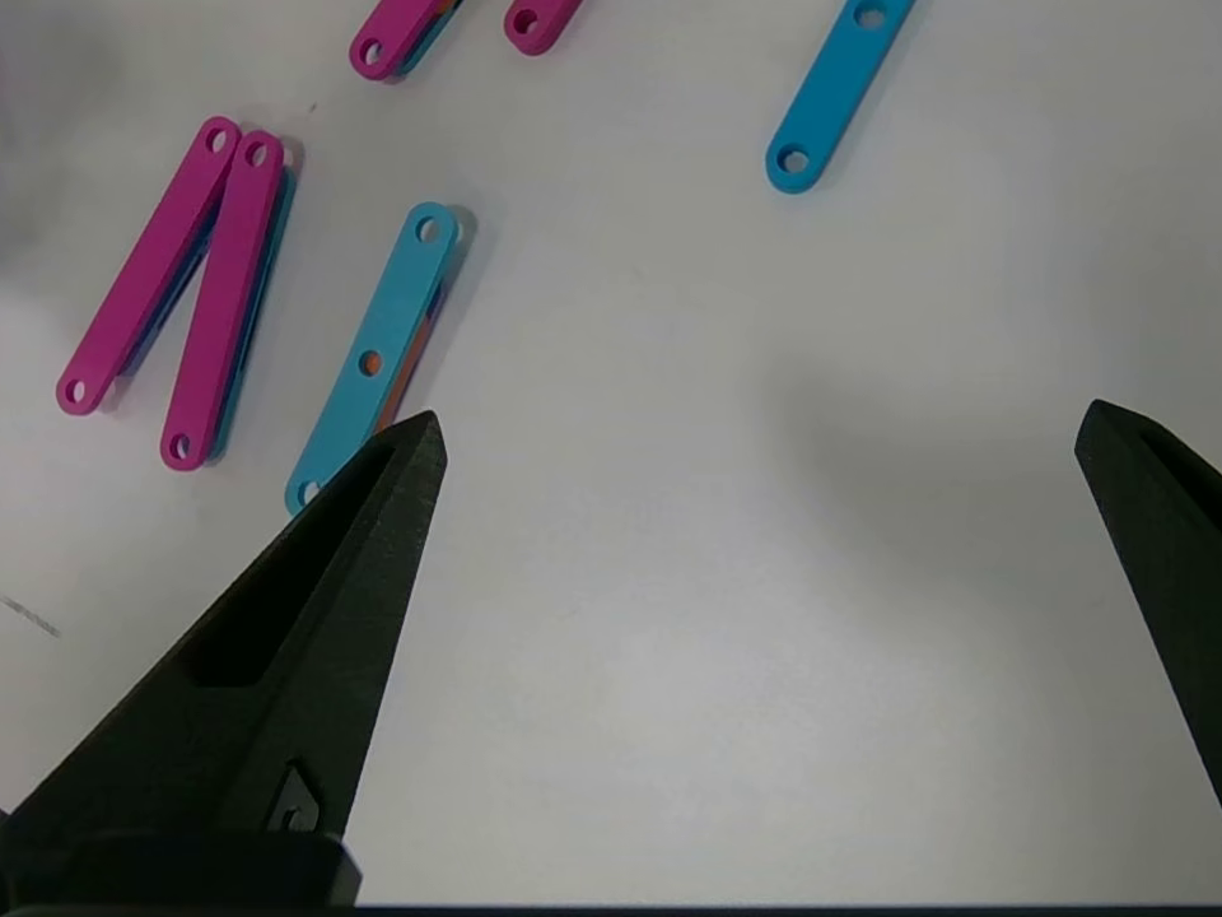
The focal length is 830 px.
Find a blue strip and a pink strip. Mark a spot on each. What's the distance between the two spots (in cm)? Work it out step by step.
Blue strip: pixel (840, 99), depth ≈ 25.5 cm
Pink strip: pixel (178, 218), depth ≈ 31.2 cm
Difference across the image ≈ 24.2 cm
Depth difference = 31.2 - 25.5 = 5.7 cm
Distance = √(difference across the image² + depth difference²) = √(24.2² + 5.7²) = 24.9 cm
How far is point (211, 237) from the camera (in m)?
0.307
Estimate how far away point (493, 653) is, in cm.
27.7
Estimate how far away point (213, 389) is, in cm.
30.3
